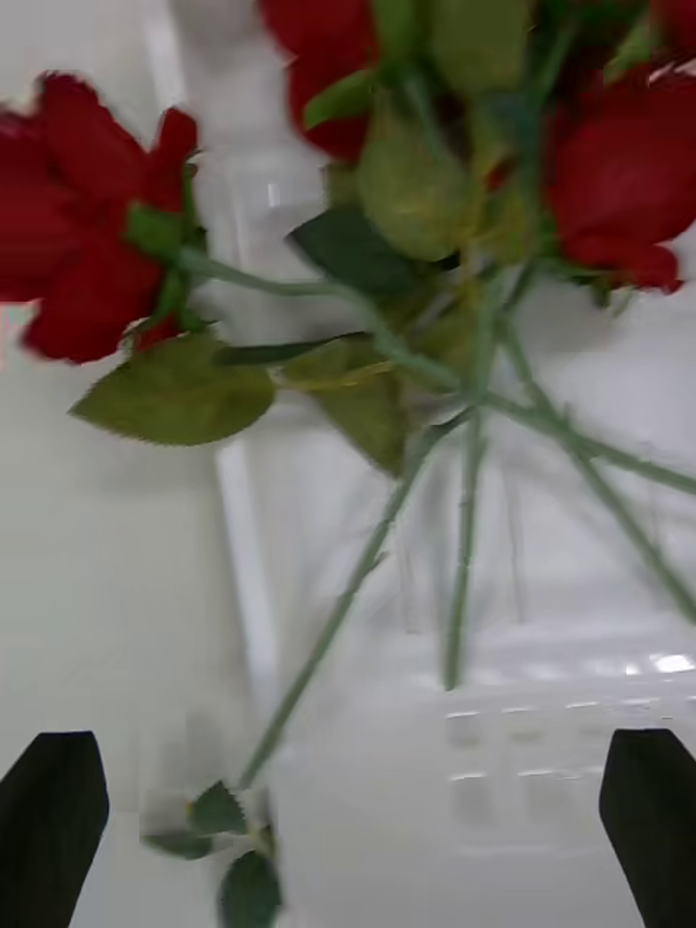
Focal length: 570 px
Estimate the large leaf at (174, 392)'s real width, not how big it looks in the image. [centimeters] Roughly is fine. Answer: 4 centimeters
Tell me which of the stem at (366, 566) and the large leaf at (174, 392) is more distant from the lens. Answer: The stem
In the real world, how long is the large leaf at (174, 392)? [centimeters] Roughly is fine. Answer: 7 centimeters
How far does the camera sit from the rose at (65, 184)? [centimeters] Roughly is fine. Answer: 17 centimeters
